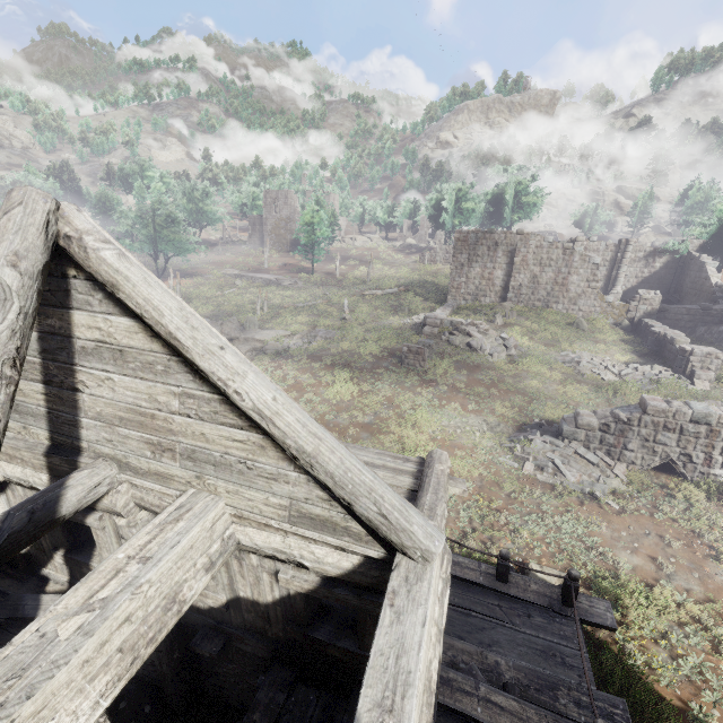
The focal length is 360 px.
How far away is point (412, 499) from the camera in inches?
186

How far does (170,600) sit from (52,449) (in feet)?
9.79

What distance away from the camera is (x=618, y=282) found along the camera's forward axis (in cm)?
3512

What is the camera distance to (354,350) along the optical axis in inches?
827

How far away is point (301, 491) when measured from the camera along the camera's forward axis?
12.6 ft

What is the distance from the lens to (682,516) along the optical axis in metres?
10.7

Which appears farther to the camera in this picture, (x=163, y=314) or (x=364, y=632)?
(x=364, y=632)

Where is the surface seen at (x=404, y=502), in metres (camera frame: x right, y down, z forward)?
(0.43, 1.40, 3.60)

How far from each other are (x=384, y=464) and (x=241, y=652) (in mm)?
3873

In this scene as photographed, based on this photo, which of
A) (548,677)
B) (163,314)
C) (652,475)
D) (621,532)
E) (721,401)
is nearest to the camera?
(163,314)

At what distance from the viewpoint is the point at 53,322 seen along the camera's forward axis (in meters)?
4.32

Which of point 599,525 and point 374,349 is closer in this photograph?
point 599,525

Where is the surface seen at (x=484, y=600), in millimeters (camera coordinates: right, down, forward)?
(2229, 4345, 6574)

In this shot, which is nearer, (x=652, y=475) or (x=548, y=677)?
(x=548, y=677)

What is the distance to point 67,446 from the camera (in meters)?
4.94

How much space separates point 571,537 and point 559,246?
25.2 metres

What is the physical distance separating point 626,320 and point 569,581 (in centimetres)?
2847

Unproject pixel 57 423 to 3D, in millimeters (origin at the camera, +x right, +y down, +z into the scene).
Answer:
(-4093, 828, 4859)

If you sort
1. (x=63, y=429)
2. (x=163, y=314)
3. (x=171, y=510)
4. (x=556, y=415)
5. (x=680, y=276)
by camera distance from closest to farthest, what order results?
(x=163, y=314) < (x=171, y=510) < (x=63, y=429) < (x=556, y=415) < (x=680, y=276)

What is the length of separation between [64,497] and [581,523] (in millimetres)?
12162

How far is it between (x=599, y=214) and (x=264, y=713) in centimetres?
9021

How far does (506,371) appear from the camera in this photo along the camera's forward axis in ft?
64.7

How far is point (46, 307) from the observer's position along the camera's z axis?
4285 millimetres
